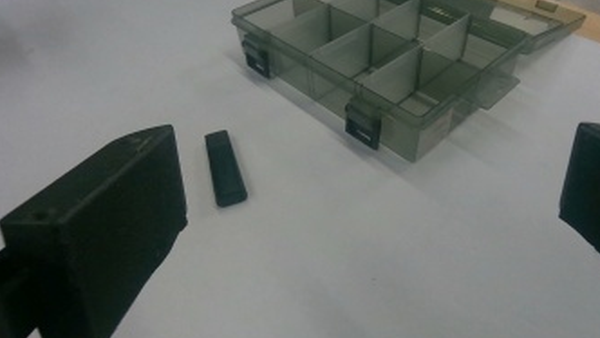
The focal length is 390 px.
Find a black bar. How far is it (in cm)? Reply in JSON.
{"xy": [225, 167], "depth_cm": 24.4}
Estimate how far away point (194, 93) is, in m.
0.314
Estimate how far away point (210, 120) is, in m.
0.289
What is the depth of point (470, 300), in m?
0.188
